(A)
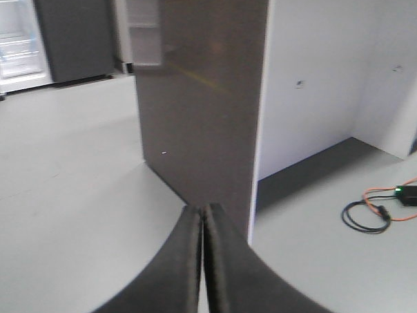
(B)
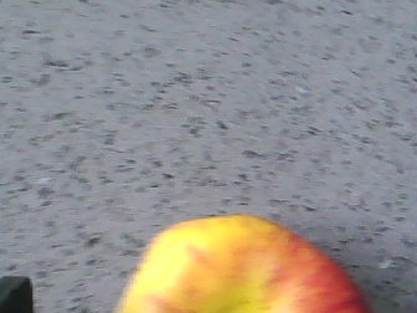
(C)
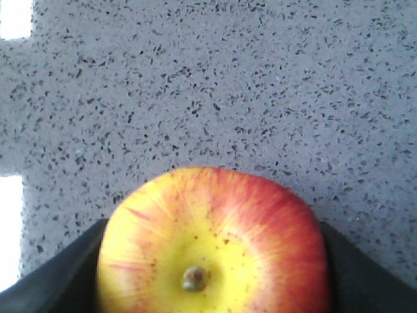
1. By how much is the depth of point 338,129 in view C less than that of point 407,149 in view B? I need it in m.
0.05 m
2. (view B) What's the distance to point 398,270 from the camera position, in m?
about 0.20 m
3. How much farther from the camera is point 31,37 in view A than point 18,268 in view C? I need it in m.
2.34 m
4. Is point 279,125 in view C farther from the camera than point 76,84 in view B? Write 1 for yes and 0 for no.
0
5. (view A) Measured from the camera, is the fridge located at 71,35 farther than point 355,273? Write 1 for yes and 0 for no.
1
